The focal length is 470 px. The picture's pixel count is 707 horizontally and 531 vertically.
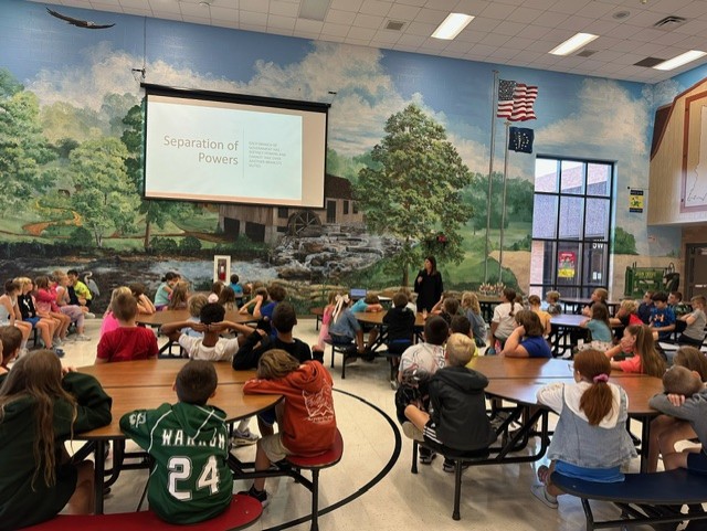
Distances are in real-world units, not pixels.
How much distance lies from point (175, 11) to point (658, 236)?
532 inches

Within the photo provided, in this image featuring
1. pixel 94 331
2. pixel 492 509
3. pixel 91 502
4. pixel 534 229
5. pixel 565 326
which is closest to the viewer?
pixel 91 502

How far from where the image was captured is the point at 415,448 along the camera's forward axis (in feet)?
11.5

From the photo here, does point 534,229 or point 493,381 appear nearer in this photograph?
point 493,381

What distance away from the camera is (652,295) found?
8.00m

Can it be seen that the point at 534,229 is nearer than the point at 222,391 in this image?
No

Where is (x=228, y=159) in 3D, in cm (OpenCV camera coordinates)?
(-283, -239, 1065)

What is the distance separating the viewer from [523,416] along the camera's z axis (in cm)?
423

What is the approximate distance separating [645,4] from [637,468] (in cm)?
930

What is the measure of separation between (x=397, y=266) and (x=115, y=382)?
927cm

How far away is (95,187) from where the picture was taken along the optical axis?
10016 millimetres

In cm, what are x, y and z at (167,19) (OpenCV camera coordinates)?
(-403, -533, 1020)

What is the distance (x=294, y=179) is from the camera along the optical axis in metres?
11.0

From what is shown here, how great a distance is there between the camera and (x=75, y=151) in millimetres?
9898

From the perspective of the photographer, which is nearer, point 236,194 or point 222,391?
point 222,391

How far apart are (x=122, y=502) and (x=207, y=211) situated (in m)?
8.33

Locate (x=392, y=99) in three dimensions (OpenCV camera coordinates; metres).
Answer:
(0.97, -4.09, 11.64)

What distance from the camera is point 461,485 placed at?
3.22 meters

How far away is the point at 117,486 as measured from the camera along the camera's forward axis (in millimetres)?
3174

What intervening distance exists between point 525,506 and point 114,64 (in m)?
11.0

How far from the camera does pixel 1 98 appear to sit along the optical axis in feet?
31.4

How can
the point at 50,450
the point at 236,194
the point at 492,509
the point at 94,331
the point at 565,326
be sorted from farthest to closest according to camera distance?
the point at 236,194 > the point at 94,331 > the point at 565,326 > the point at 492,509 > the point at 50,450

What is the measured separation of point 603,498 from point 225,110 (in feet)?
33.9
